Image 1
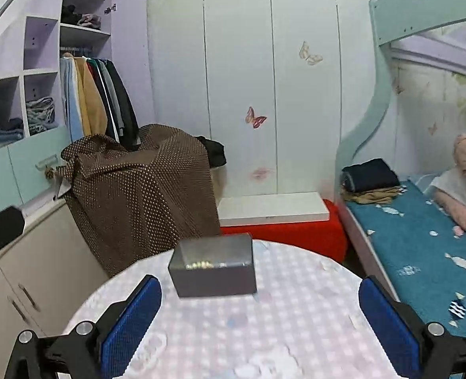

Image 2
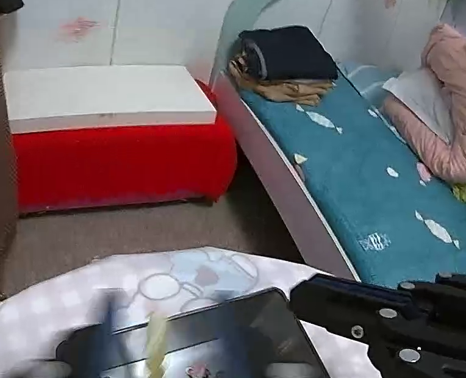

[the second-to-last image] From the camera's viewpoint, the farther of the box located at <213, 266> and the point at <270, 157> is the point at <270, 157>.
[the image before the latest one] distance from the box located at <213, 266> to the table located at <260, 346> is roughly 0.14 m
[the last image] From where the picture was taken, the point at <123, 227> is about 1.18 m away.
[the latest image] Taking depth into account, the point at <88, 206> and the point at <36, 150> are 0.28 m apart.
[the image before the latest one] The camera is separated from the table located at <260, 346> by 0.29 m.
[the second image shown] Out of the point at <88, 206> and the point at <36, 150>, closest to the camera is the point at <36, 150>.
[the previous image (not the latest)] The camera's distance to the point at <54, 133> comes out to 0.87 m.
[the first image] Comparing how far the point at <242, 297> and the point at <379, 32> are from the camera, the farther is the point at <379, 32>.
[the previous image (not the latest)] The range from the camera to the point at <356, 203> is 1.21 m.
